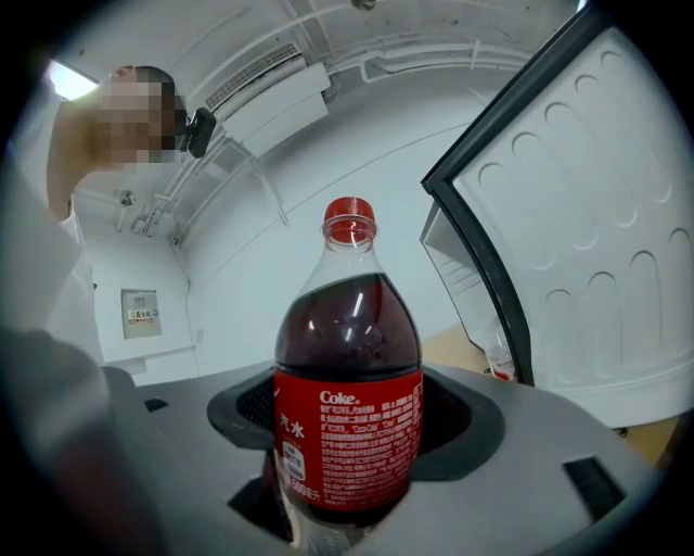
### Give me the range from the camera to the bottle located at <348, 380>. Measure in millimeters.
62 millimetres

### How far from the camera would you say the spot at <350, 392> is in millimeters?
60 millimetres

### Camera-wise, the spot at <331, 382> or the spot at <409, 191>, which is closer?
the spot at <331, 382>

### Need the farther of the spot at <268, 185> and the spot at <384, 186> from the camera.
the spot at <268, 185>

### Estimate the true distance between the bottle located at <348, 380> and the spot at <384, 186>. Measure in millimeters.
1420 millimetres

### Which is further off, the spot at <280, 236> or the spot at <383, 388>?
the spot at <280, 236>

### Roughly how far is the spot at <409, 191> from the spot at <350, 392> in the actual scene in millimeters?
1389 millimetres

